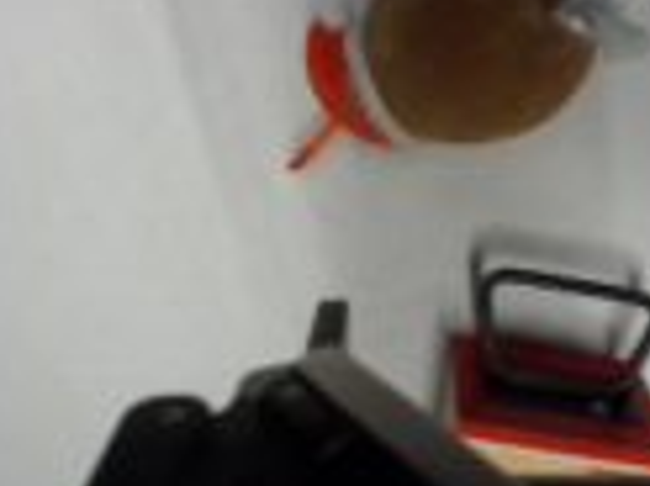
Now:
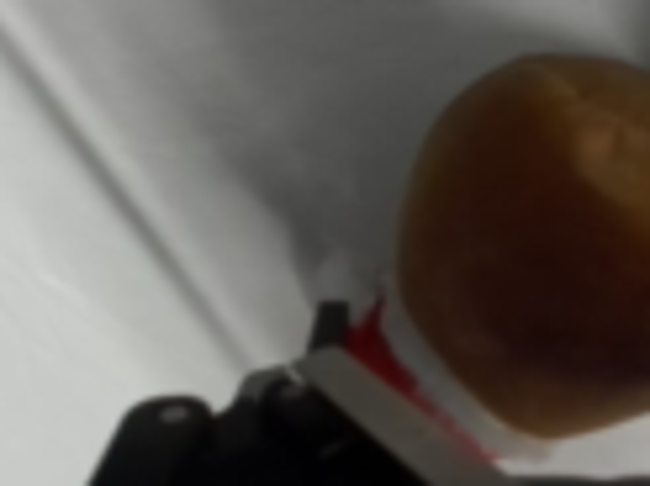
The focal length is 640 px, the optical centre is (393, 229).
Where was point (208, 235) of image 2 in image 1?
out of view
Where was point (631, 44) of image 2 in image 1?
out of view
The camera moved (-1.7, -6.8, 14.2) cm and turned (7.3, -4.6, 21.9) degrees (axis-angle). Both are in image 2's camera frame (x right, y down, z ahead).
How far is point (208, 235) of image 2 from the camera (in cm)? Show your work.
Match in image 1: out of view, so can't triangulate
Depth ≈ 21.3 cm
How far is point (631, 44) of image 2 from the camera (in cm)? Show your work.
Match in image 1: out of view, so can't triangulate
Depth ≈ 19.6 cm
